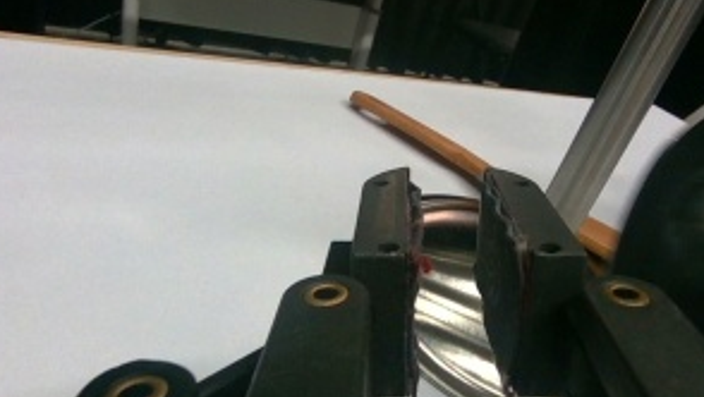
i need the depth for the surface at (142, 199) The camera is 21.8 centimeters from the surface at (142, 199).
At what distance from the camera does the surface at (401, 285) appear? I'd say 7.5 centimeters.
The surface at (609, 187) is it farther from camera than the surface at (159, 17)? nope
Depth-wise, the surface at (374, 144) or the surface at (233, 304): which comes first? The surface at (233, 304) is closest.
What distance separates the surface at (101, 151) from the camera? Approximately 24.0 centimeters.
